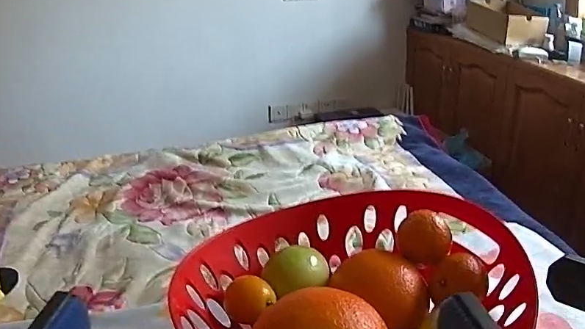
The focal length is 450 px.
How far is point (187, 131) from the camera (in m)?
2.151
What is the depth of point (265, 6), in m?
1.995
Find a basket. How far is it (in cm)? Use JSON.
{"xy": [340, 225], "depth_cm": 38.5}
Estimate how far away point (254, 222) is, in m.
0.363
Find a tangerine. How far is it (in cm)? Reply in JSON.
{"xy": [422, 239], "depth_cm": 32.4}
